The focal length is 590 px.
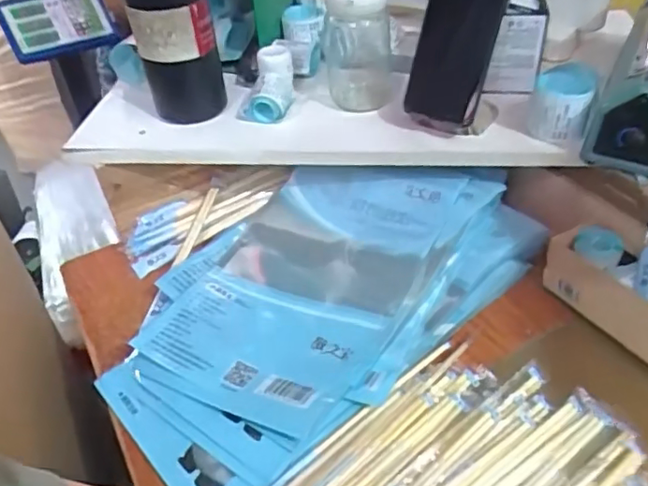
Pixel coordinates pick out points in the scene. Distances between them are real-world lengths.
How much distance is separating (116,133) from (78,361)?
38.1 cm

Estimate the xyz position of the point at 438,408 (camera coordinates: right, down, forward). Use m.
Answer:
(0.097, 0.140, 0.491)

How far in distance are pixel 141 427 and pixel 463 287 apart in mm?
320

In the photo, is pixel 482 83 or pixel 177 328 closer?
pixel 177 328

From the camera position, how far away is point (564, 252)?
0.572m

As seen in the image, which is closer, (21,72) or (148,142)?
(148,142)

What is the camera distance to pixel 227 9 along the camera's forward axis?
790mm

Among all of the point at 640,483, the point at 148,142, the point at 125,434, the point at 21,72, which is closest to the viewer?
the point at 640,483

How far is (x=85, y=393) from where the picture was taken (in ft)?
2.832

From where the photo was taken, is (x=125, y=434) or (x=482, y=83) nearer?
(x=125, y=434)

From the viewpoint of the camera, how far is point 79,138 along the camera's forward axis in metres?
0.640

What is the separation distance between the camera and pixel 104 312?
627mm

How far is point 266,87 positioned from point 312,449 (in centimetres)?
38.2

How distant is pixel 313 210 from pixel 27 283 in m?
0.419

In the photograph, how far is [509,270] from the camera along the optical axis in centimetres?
58.9

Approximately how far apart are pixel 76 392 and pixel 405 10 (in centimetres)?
71.7

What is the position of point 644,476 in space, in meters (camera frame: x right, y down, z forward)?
(0.244, 0.177, 0.434)

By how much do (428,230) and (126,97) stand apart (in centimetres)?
40.2

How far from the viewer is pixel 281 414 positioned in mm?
477

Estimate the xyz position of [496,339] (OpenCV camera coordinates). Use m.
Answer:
(0.166, 0.093, 0.557)

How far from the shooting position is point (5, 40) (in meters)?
1.404

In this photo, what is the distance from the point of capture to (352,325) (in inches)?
21.45

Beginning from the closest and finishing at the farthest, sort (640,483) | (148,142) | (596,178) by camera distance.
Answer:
1. (640,483)
2. (596,178)
3. (148,142)
